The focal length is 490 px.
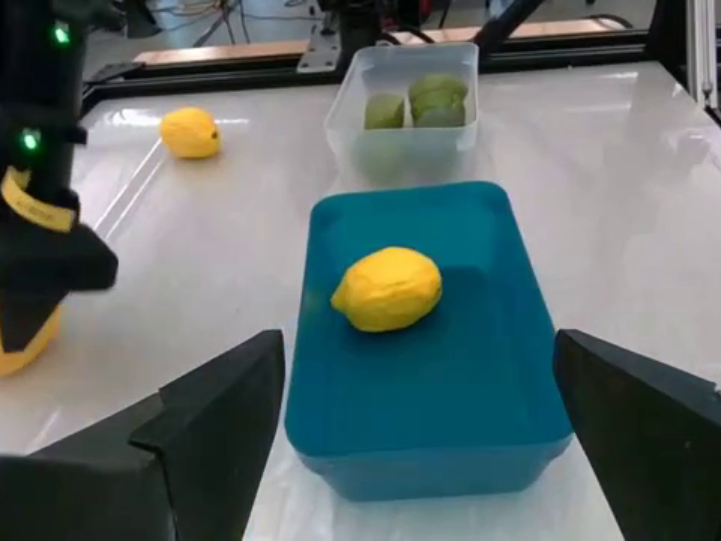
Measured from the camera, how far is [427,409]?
27.9 centimetres

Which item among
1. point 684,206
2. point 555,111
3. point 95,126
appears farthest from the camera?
point 95,126

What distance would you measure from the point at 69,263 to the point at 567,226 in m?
0.344

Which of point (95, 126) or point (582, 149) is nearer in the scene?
point (582, 149)

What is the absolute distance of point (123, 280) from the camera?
0.398m

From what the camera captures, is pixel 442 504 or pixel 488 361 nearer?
pixel 442 504

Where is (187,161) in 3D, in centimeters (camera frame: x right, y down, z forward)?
(-18.6, -11.7, 52.7)

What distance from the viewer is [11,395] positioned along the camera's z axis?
32.5 centimetres

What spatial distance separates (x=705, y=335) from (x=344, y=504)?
0.243 meters

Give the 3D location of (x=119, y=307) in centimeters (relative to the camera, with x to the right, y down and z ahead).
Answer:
(-18.4, 2.8, 37.5)

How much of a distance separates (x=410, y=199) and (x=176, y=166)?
1.008 ft

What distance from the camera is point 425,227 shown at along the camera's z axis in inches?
13.50

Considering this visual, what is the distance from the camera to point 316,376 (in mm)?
268

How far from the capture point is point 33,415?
0.312 m

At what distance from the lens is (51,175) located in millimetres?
280

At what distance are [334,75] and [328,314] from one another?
0.417 metres

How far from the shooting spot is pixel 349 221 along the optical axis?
1.113 feet
